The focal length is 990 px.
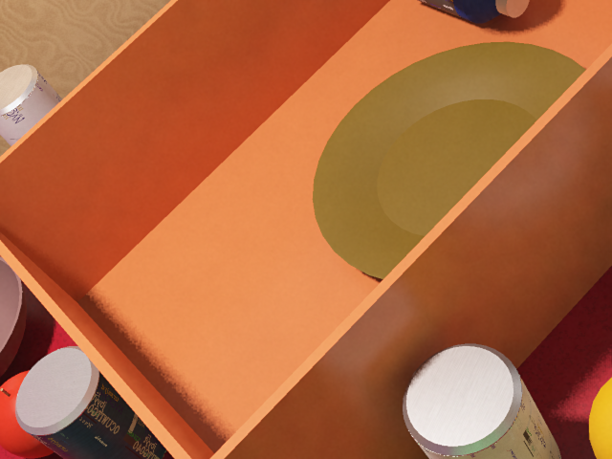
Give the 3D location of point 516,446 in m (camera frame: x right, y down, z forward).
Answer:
(0.124, 0.127, 0.582)

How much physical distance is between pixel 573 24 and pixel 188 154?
14.74 inches

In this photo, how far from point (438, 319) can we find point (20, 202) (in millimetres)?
416

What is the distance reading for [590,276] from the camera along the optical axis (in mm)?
716

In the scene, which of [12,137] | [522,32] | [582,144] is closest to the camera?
[582,144]

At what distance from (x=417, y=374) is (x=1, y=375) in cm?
46.0

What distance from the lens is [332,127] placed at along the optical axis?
94.0 centimetres

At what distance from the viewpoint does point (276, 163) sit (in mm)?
943

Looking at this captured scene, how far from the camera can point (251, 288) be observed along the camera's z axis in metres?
0.861

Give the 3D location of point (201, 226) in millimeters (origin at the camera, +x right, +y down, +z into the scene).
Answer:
(-99, -3, 936)

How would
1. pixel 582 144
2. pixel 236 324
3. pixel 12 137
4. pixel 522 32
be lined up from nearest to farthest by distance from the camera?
pixel 582 144 → pixel 236 324 → pixel 522 32 → pixel 12 137

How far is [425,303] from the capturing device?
2.000ft

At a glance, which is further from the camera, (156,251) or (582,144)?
(156,251)

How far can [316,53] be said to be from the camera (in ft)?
3.246

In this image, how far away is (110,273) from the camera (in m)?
0.950

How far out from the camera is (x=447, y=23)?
0.960 m

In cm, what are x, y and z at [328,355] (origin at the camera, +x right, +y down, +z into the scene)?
(1.3, 7.3, 57.5)

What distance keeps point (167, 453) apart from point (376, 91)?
0.375 metres

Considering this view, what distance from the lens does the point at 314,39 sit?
981 millimetres

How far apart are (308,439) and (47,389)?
0.239 metres

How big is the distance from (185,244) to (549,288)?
37.3cm

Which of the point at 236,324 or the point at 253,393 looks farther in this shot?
the point at 236,324
